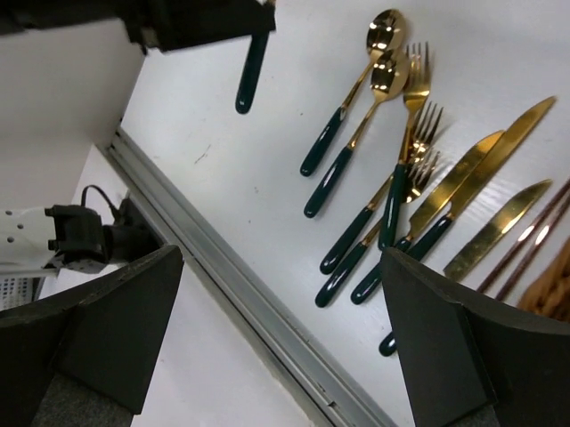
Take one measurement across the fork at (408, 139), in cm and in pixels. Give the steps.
Physical size: about 18.1 cm
Edges: (394, 241), (421, 48)
Size in the image = sqrt((421 - 394)^2 + (241 - 48)^2) = 195 px
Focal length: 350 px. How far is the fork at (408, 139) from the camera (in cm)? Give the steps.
Distance = focal length * physical size / size in the image = 350 * 18.1 / 195 = 32.5 cm
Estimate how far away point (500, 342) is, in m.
0.06
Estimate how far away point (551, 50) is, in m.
0.26
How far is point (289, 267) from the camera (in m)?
0.39
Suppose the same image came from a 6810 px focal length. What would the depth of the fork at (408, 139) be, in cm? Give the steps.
Distance = focal length * physical size / size in the image = 6810 * 18.1 / 195 = 632.1 cm
